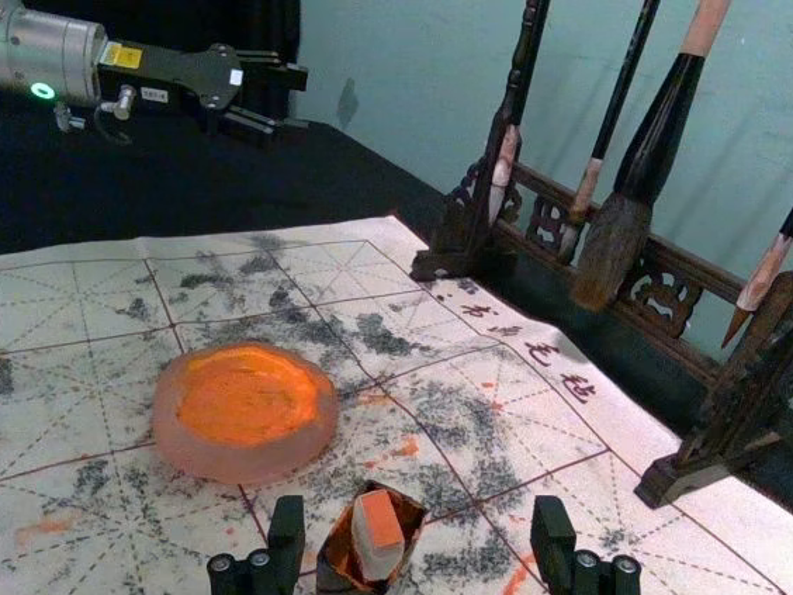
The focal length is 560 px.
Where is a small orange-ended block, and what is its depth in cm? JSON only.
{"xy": [378, 542], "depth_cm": 15.9}
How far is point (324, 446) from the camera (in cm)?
27.8
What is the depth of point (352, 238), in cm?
51.7
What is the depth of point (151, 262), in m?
0.424
